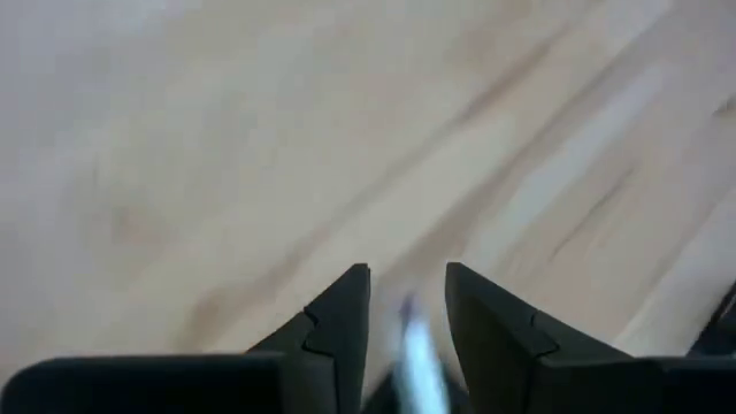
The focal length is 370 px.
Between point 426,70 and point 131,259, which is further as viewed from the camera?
point 426,70

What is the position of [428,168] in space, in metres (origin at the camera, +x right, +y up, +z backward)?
(0.040, 0.030, -0.263)

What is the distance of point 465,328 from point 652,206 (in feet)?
0.902

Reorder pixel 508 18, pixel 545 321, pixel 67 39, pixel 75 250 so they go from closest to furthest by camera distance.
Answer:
pixel 545 321
pixel 75 250
pixel 67 39
pixel 508 18

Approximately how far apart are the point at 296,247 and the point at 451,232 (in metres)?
0.104

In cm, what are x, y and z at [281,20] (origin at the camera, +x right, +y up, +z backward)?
(-6.7, 14.1, -27.5)

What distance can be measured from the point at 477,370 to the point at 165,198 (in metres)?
0.218

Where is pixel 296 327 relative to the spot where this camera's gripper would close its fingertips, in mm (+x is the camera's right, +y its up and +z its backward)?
(-24, -2, 42)

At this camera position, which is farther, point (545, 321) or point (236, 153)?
point (236, 153)

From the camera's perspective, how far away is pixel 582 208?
273mm

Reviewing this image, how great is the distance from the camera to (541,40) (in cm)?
30.5

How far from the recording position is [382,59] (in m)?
0.279

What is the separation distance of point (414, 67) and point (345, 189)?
0.364ft

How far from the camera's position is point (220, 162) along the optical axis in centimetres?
24.2

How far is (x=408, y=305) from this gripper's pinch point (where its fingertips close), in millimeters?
136

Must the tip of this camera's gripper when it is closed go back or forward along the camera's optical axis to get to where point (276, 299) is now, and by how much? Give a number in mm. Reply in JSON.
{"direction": "forward", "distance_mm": 117}

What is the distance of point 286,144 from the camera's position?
252mm

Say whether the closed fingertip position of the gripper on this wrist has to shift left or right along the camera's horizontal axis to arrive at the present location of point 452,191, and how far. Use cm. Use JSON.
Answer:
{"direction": "right", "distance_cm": 4.7}

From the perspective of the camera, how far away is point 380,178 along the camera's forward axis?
0.256 m

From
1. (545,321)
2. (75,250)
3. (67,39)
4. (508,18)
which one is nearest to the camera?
(545,321)

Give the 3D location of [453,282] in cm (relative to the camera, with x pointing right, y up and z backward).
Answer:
(2.2, -1.9, -9.7)

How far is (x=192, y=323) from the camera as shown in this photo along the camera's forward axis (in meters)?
0.217

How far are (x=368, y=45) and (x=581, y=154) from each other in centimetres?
18.3

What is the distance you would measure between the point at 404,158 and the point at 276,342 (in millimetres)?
211

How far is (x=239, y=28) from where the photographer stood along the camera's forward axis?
0.880 feet

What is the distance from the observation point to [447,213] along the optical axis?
25.7 centimetres

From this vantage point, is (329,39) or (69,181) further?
(329,39)
